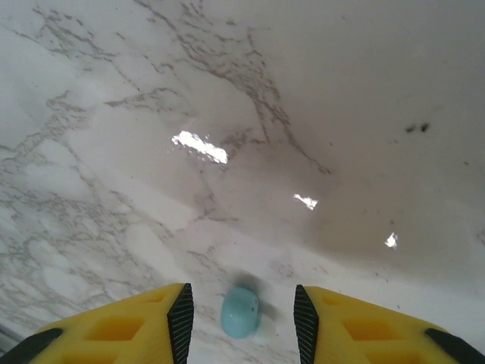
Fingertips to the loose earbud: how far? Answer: My estimate: 2.4 cm.
